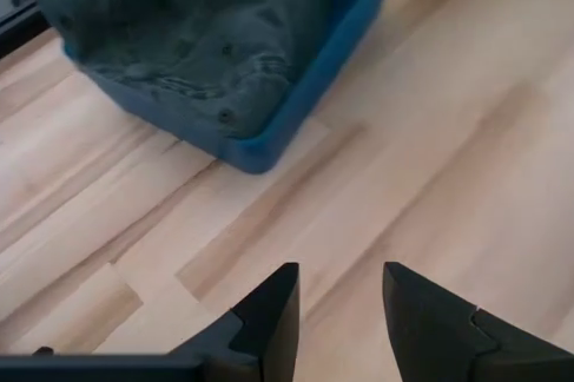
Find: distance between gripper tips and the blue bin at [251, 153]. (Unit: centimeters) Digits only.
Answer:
19.5
